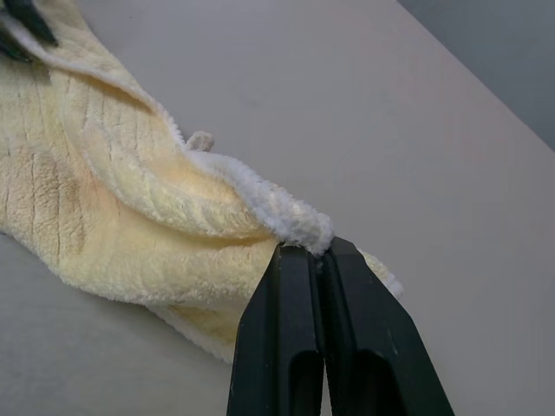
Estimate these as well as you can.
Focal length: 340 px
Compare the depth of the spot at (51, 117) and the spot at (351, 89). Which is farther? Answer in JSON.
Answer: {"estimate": "spot at (351, 89)"}
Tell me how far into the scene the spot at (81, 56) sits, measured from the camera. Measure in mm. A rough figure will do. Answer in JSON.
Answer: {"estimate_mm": 258}
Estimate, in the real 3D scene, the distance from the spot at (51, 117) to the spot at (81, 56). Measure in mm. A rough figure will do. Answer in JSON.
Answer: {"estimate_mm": 61}
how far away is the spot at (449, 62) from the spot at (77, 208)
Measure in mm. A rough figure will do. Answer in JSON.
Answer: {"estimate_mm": 565}
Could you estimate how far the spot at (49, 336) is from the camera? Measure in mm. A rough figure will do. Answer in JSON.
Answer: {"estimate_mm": 198}
